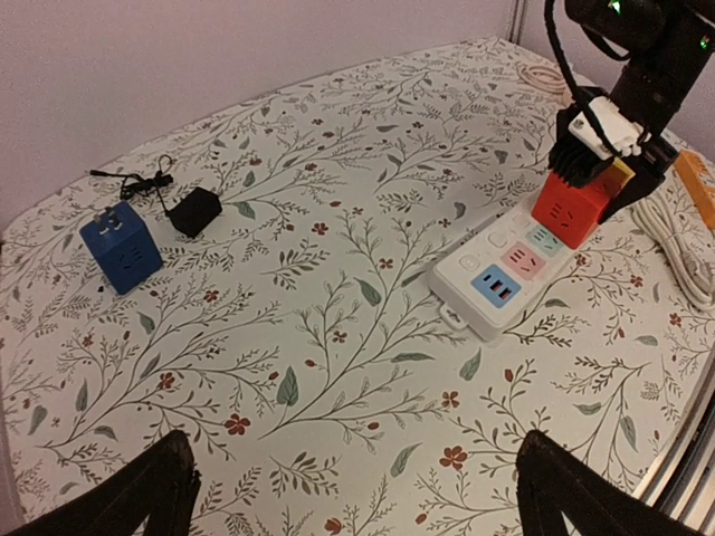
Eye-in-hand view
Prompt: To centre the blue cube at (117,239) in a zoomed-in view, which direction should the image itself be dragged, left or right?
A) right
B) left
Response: A) right

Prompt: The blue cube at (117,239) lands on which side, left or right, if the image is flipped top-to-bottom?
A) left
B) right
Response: A) left

